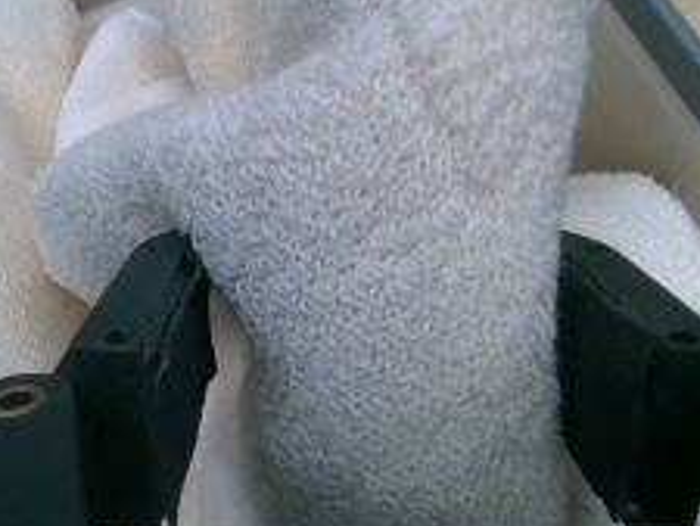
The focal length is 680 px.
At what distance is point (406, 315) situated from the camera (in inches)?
2.91

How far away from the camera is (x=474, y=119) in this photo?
7.3 centimetres

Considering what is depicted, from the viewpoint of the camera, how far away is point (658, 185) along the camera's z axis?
166 millimetres

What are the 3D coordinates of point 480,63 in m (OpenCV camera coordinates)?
(0.014, -0.022, 0.074)

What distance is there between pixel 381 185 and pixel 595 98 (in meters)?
0.147

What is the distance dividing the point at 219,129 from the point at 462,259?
31 mm

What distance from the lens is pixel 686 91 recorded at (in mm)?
165

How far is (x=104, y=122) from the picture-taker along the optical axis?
0.199 metres

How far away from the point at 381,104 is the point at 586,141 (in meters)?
0.150

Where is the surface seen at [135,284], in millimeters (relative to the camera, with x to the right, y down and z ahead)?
(-26, 3, 81)

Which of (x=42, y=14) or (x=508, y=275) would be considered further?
(x=42, y=14)

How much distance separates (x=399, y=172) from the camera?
6.6 cm

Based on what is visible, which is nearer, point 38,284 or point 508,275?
point 508,275

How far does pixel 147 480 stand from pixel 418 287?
0.036 metres

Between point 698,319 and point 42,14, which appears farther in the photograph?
point 42,14

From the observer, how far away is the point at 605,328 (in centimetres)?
7.9

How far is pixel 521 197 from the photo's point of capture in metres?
0.077

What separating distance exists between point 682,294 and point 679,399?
89 millimetres

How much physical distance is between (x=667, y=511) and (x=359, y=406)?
0.116ft

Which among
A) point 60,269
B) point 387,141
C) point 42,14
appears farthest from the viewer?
point 42,14

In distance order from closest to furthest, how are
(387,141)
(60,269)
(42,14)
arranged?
(387,141) < (60,269) < (42,14)

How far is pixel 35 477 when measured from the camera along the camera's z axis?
0.054 meters

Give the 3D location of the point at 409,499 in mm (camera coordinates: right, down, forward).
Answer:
(7, 30, 86)
